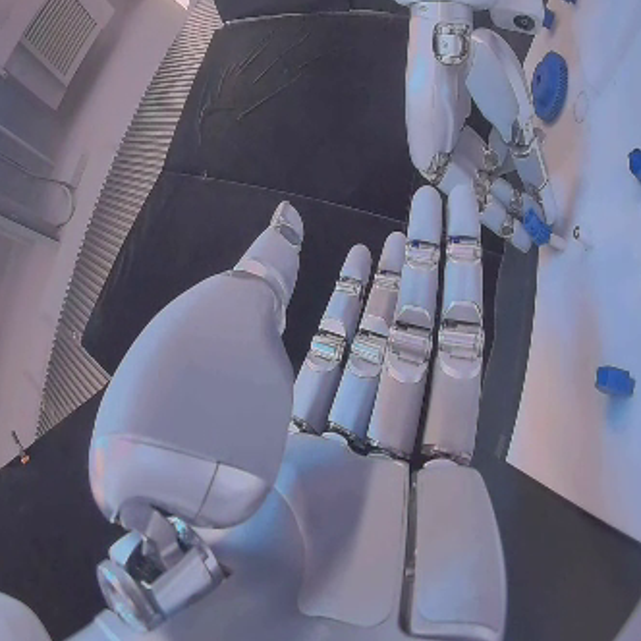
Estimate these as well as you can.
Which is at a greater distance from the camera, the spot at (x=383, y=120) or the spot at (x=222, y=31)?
As for the spot at (x=383, y=120) and the spot at (x=222, y=31), the farther away is the spot at (x=222, y=31).

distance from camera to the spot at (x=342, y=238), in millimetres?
The spot at (x=342, y=238) lies at roughly 742 mm from the camera.

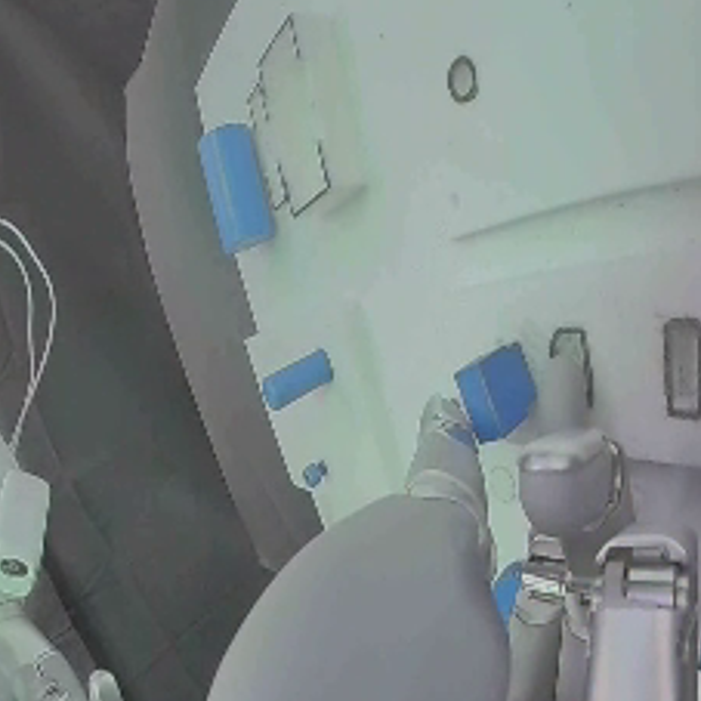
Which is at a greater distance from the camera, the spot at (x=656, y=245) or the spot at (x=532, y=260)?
As for the spot at (x=656, y=245) and the spot at (x=532, y=260), the farther away is the spot at (x=532, y=260).

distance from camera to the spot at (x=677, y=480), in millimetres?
The spot at (x=677, y=480) lies at roughly 105 mm from the camera.

